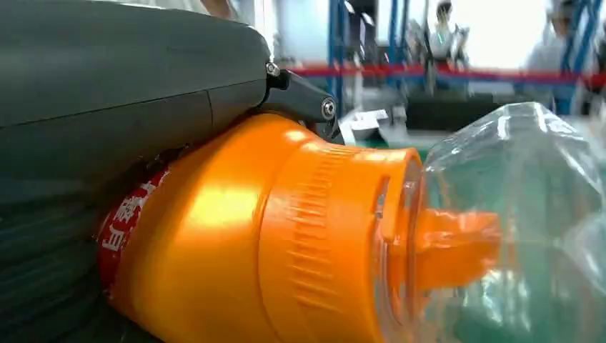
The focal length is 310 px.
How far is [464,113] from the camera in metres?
0.78

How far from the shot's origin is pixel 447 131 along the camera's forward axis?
808 millimetres

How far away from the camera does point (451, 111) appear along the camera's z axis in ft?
2.60
